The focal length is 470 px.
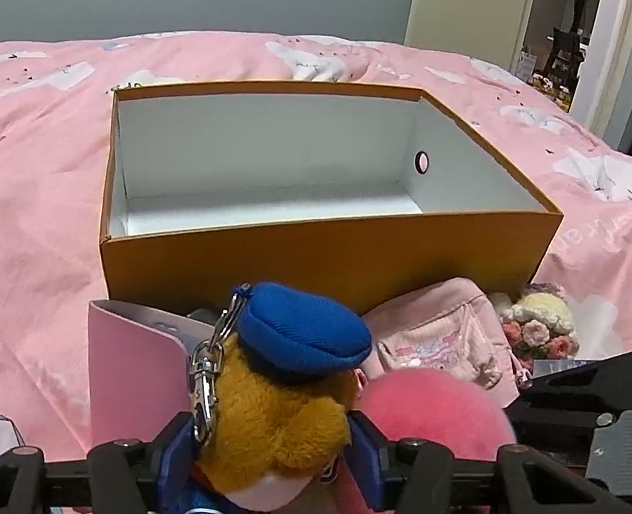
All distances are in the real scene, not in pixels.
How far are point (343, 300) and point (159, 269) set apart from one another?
0.112 metres

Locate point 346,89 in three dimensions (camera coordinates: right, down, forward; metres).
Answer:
(0.031, -0.159, 0.422)

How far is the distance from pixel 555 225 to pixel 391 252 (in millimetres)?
136

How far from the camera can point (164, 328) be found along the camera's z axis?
211mm

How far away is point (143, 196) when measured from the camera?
1.383ft

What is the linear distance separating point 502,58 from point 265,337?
9.117 ft

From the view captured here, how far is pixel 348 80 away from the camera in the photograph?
931mm

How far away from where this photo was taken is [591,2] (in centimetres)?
421.0

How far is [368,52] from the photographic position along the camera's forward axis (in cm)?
121.0

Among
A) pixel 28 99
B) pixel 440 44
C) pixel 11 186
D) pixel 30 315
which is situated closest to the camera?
pixel 30 315

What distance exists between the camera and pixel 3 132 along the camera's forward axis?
0.500 meters

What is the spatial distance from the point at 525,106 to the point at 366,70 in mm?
413

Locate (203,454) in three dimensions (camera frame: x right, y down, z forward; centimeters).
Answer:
(-3.4, 6.0, 13.0)

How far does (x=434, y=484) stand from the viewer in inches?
3.19

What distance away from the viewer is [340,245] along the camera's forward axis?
0.252 meters

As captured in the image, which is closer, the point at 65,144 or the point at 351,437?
the point at 351,437

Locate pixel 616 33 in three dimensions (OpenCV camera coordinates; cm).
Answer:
(213.5, -162.8, 249.5)

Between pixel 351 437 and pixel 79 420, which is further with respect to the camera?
pixel 79 420

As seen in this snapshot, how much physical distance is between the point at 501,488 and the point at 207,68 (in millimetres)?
716

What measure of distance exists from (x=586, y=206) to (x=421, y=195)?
0.573 ft

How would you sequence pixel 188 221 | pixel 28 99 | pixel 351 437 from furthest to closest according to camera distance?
pixel 28 99 → pixel 188 221 → pixel 351 437

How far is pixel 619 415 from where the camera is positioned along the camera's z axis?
15.4cm
